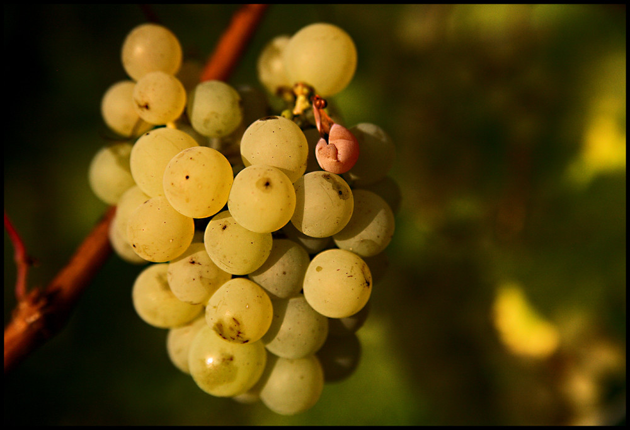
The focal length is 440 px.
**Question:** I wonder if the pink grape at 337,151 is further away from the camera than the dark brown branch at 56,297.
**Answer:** no

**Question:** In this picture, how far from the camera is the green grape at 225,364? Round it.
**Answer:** 0.09 metres

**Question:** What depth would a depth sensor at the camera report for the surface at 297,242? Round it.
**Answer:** 0.09 metres

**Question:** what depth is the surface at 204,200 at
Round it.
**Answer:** 0.08 metres

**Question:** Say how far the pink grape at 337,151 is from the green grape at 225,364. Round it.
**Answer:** 0.05 metres

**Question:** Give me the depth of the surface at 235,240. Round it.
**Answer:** 0.08 metres

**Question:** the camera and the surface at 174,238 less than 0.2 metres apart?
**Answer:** yes

